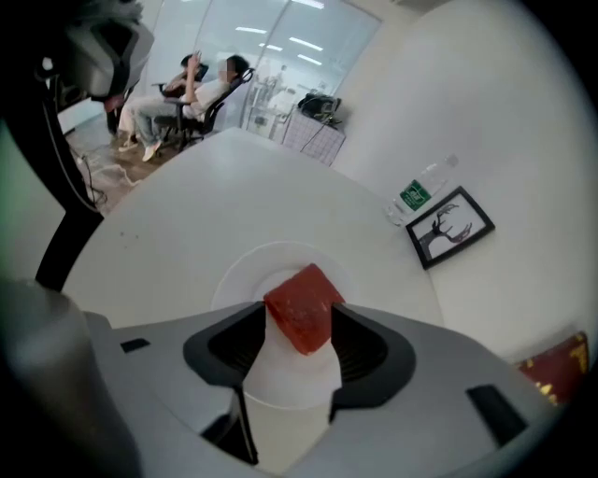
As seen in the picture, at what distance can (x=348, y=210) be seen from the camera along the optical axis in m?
0.28

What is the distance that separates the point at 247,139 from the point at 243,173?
0.15 meters

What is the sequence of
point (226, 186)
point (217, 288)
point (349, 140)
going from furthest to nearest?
1. point (349, 140)
2. point (226, 186)
3. point (217, 288)

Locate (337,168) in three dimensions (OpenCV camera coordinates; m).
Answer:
(0.362, -0.641, 1.241)

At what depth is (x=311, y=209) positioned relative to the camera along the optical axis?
0.741ft

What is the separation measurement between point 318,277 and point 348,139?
5.001 ft

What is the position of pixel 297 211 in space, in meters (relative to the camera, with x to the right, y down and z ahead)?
(-0.003, -0.037, 0.209)

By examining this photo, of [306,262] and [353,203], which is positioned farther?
[353,203]

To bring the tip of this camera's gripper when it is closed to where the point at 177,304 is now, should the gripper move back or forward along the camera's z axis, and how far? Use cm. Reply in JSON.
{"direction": "back", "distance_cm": 1.9}

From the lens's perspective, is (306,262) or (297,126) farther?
(297,126)

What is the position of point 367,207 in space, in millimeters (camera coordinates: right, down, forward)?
(169, -70, 327)

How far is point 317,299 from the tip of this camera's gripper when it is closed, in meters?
0.03

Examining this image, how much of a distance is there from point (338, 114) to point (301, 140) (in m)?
0.66

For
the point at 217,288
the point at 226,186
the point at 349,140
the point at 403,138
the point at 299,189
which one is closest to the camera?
the point at 217,288

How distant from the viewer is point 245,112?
65.76 inches

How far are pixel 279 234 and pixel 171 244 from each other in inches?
4.69

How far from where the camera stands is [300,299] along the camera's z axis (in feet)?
0.40

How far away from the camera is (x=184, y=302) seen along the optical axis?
92mm

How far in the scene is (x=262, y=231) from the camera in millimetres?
163

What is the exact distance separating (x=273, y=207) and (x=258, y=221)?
3.6 cm

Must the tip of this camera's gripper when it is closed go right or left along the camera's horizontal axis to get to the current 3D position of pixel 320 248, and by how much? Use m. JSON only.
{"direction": "right", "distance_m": 0.034}

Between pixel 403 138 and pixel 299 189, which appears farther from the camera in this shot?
pixel 403 138

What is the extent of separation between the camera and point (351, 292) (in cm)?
16.1

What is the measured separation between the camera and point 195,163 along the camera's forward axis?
182mm

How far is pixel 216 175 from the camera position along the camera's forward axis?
18.6 cm

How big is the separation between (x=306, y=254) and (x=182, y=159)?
249mm

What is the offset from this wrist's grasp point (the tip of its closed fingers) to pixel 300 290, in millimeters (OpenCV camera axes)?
(8, -3, 17)
